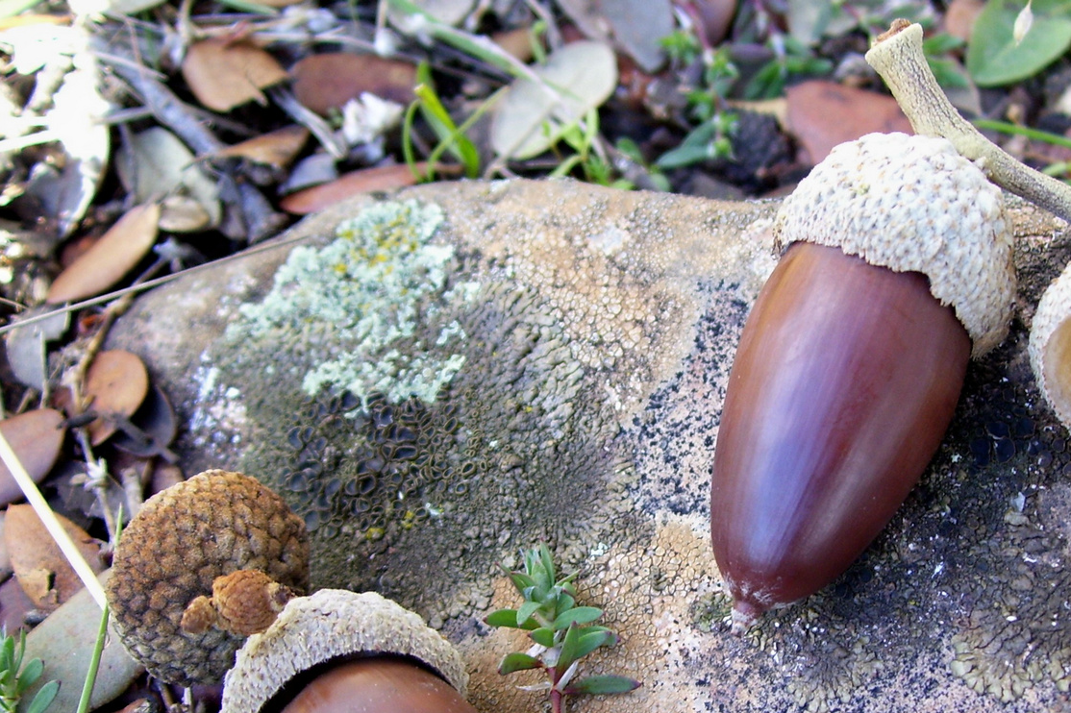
A straight line from the acorn cap near <317, 648> to the twig near <966, 138> would be 6 cm long.
The distance between the lens and the twig near <966, 138> is 11 cm.
The range from the camera to the acorn cap near <317, 648> is 10 cm.
